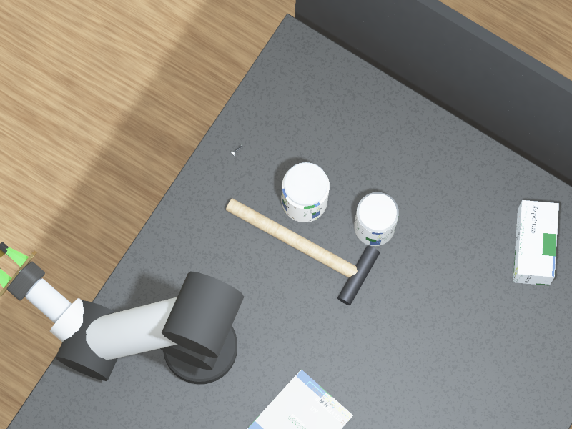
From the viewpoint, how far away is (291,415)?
3.937 meters

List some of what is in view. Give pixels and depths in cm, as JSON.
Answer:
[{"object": "hammer", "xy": [312, 249], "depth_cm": 399.6}, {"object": "jar", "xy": [304, 192], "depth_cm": 392.1}]

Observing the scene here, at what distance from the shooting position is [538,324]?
3.995 metres

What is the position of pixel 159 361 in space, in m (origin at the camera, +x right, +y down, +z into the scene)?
(-0.225, 0.261, 3.968)

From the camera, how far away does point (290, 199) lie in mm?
3929

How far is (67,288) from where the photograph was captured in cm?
479.7

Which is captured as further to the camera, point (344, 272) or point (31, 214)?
point (31, 214)

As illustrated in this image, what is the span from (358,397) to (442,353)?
0.555 ft

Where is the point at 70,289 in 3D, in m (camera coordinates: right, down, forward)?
(-0.463, 0.162, 4.796)

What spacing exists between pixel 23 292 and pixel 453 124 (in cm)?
84.3

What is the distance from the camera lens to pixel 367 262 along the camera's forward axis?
3992 mm

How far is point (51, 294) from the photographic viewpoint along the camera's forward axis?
390.5 cm

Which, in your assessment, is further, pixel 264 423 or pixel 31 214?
pixel 31 214

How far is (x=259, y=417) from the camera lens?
393.6 centimetres

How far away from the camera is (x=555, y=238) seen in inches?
155.96

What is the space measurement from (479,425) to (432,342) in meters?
0.170

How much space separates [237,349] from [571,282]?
61.5cm

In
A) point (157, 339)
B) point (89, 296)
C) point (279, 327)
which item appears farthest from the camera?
point (89, 296)
